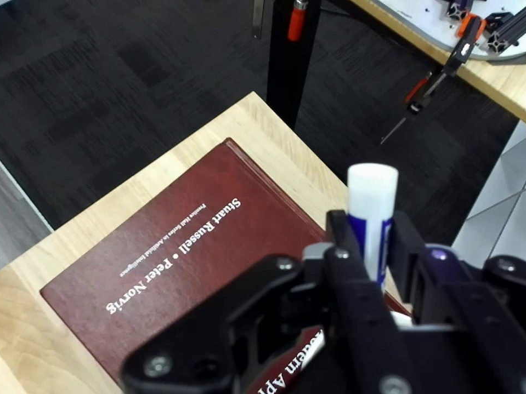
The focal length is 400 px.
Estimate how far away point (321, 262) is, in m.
0.13
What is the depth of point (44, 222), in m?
1.20
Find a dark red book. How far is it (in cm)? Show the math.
Position in the image: (223, 220)
Edge pixels: (84, 344), (277, 186)
Size in pixels = sqrt((277 - 84)^2 + (344 - 186)^2) = 249 px
Physical size: about 19.4 cm
Distance = focal length * physical size / size in pixels = 400 * 19.4 / 249 = 31.2 cm
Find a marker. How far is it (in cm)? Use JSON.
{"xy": [372, 177], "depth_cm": 15.7}
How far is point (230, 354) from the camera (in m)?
0.09
